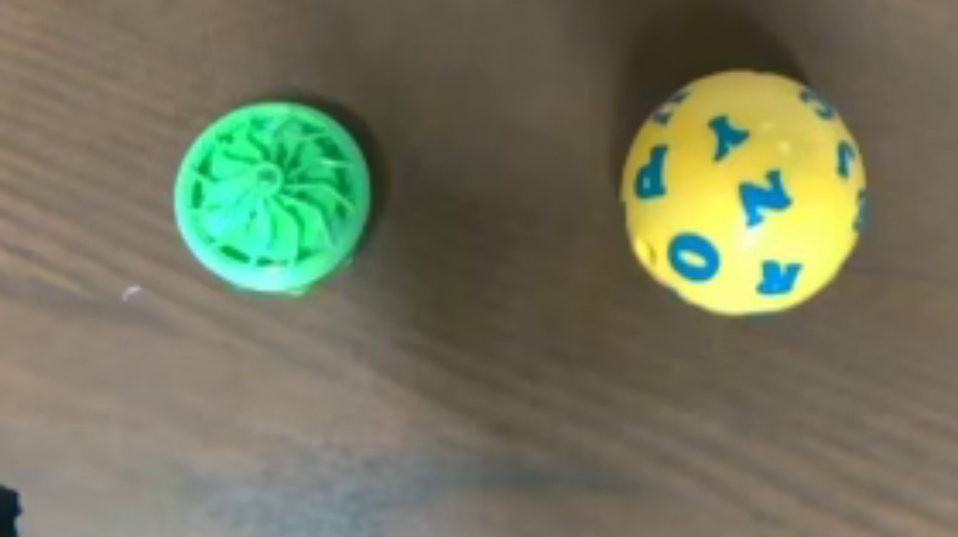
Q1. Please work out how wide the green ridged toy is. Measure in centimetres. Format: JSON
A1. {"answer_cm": 5.2}

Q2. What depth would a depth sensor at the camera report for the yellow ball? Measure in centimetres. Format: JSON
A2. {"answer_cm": 27.2}

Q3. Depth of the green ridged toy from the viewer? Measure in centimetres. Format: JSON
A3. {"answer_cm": 29.8}

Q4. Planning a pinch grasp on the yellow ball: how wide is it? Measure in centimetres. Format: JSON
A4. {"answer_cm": 6.1}

